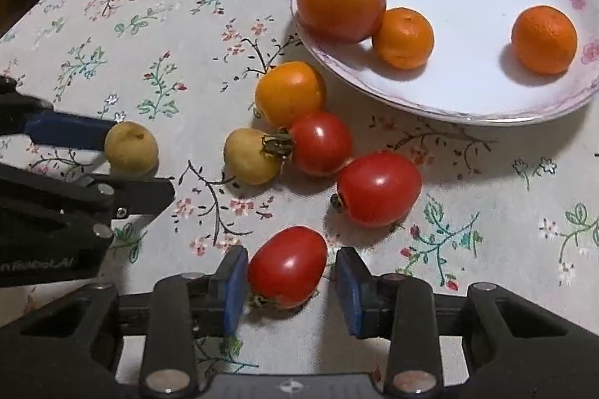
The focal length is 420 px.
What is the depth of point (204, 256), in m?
0.181
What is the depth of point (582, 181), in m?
0.160
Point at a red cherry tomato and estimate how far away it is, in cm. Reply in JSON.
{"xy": [286, 266], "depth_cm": 14.9}
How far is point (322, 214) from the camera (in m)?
0.182
